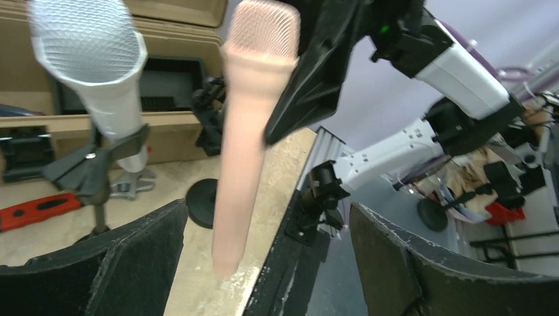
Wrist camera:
Prompt: How far must the fingertips go to be at the white microphone at x=89, y=49? [cm] Just the number.
Response: 11.4

